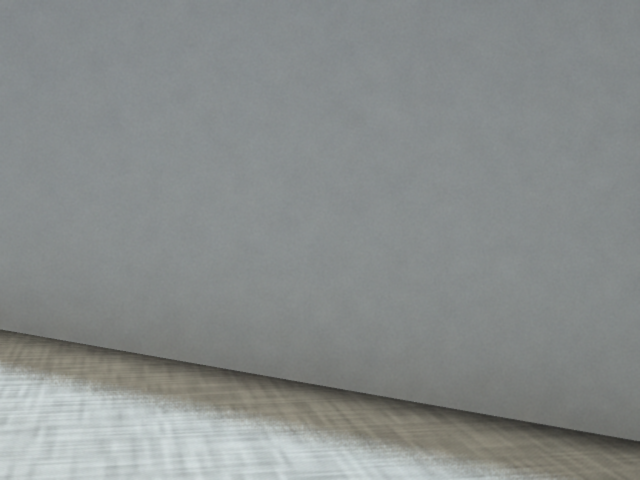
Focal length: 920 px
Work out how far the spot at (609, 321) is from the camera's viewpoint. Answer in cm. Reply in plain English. The spot at (609, 321) has a depth from the camera of 14.6 centimetres.
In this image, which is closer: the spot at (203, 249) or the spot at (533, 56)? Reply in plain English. Of the spot at (533, 56) and the spot at (203, 249), the one nearer the lens is the spot at (533, 56).
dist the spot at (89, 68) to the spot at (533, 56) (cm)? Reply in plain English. The actual distance between the spot at (89, 68) and the spot at (533, 56) is close to 10.7 centimetres.
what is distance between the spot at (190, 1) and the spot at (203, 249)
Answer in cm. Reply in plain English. The 3D distance between the spot at (190, 1) and the spot at (203, 249) comes to 5.2 centimetres.
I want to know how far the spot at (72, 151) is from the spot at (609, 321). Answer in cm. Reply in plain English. Taking depth into account, the spot at (72, 151) and the spot at (609, 321) are 13.0 centimetres apart.
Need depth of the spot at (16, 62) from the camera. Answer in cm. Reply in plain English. The distance from the camera to the spot at (16, 62) is 22.5 centimetres.
